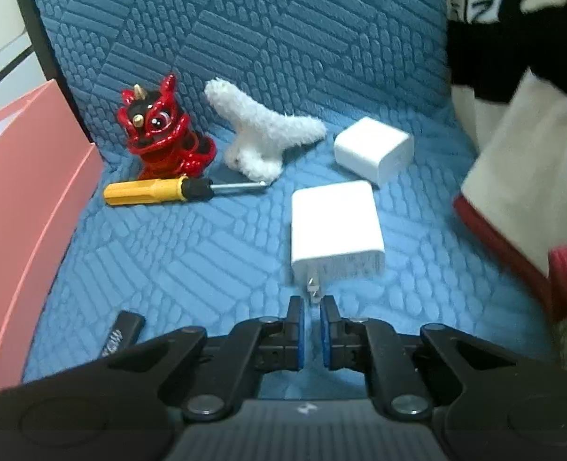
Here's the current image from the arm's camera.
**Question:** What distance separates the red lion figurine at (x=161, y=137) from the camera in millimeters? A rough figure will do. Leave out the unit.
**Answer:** 253

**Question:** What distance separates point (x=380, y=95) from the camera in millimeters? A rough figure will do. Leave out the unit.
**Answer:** 279

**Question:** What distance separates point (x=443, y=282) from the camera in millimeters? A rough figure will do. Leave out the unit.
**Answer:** 178

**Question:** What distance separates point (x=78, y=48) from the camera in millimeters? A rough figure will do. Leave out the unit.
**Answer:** 249

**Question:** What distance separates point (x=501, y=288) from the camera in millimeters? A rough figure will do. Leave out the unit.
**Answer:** 165

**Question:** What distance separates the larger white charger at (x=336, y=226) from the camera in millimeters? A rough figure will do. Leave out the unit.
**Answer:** 188

